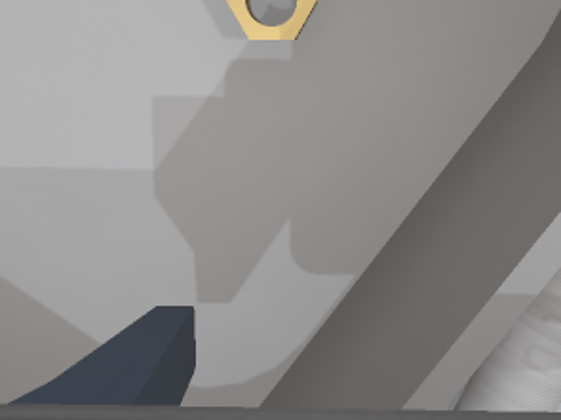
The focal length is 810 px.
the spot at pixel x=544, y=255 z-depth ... 81mm
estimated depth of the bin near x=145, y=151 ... 146mm
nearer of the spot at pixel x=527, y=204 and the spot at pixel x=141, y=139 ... the spot at pixel x=527, y=204
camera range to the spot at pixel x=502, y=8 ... 136mm
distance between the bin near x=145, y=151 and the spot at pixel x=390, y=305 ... 55mm
